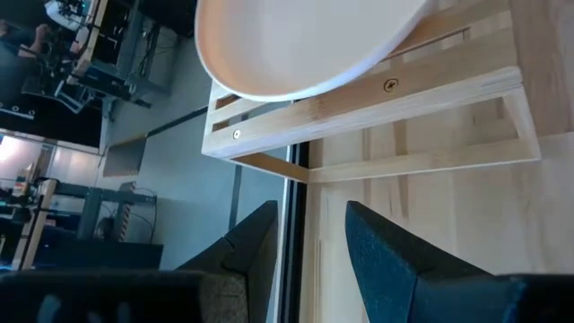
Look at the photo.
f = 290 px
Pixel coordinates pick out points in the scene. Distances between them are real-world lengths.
Question: How far off is pixel <312, 274> from pixel <40, 134>?
Answer: About 4.63 m apart.

Question: Say the depth of pixel <210, 172>.
Answer: Looks like 2.22 m.

Question: Need the farther of pixel <268, 190> and pixel <30, 198> from the camera.
Answer: Farther: pixel <30, 198>

Question: how far away is pixel <221, 33> from the camera in this shot
Answer: Maybe 0.24 m.

Question: Distance of pixel <526, 45> from the lens?
Answer: 0.27 m or so.

Question: Compare the depth of pixel <312, 274> and pixel <40, 134>; which is closer to the camera?
Answer: pixel <312, 274>

Question: Give an estimate of the distance between pixel <268, 190> and pixel <221, 33>.
Answer: My estimate is 1.50 m.

